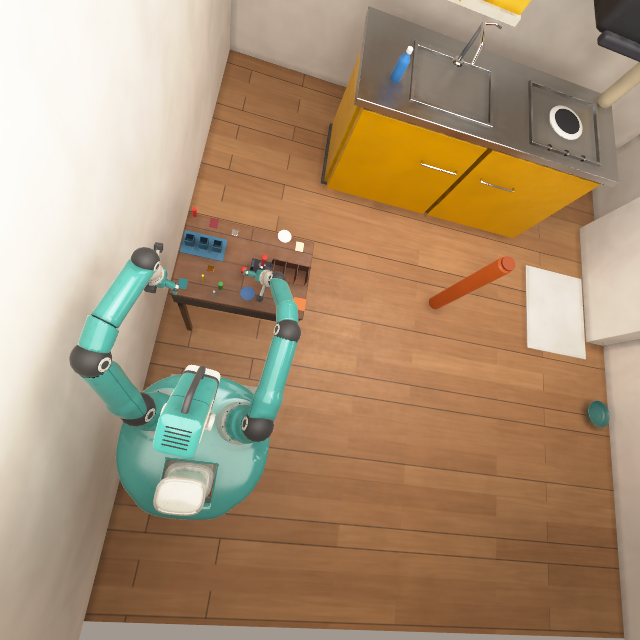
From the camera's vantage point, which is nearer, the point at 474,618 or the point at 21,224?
the point at 21,224

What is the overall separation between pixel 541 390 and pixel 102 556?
3.060 meters

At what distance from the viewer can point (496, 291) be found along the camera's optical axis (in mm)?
3084

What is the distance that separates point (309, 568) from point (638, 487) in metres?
2.372

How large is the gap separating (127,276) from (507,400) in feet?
9.008

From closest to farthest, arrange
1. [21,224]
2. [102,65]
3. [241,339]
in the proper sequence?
[21,224], [102,65], [241,339]

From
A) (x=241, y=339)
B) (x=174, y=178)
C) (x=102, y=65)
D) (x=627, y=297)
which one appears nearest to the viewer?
(x=102, y=65)

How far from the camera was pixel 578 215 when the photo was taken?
3.506 metres

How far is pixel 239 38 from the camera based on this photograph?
291.9cm

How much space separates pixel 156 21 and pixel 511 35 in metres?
2.448

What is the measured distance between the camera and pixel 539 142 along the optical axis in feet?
7.586

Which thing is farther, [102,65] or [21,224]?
[102,65]

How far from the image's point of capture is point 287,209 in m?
2.806

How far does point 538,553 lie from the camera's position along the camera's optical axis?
8.685 ft

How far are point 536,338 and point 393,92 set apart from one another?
210.8 cm

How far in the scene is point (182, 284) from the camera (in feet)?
5.560

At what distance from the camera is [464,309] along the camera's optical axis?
2971 mm

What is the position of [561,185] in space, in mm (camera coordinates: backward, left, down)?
(-2509, -1556, -867)

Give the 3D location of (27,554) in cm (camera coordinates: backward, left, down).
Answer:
(-114.1, 85.7, 68.7)

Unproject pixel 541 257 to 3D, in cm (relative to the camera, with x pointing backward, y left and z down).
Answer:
(-328.2, -186.7, -52.7)

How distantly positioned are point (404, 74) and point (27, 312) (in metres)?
2.192

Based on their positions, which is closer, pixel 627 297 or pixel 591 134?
pixel 591 134

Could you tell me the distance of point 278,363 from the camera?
4.272 feet
